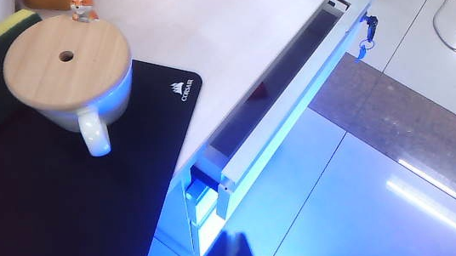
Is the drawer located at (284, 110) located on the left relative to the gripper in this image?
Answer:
no
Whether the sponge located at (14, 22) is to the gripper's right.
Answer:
no
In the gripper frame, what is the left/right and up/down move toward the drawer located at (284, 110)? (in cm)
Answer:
2 right / 16 down
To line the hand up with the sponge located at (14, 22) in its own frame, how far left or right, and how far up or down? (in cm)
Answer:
24 left / 5 down
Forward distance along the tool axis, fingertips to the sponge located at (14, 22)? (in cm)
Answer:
28
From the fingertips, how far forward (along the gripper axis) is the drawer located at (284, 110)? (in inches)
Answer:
12
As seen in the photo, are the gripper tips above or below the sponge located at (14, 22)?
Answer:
below
